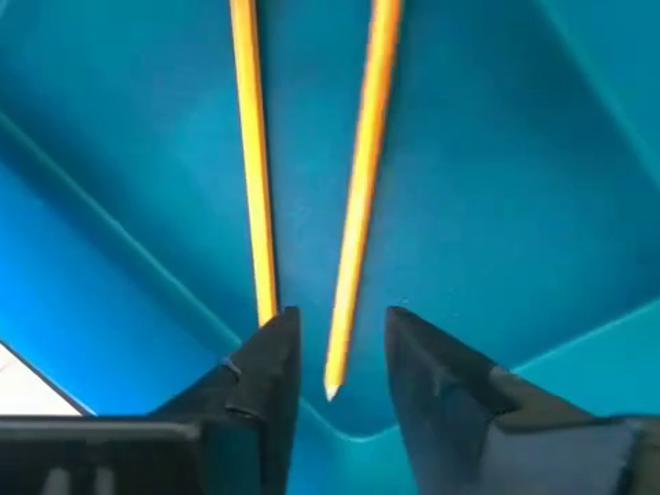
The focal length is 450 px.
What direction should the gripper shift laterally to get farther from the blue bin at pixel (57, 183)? right
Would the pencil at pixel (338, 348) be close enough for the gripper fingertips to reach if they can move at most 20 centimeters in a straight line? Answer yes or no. yes
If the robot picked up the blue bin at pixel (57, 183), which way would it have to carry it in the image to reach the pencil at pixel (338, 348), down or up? down
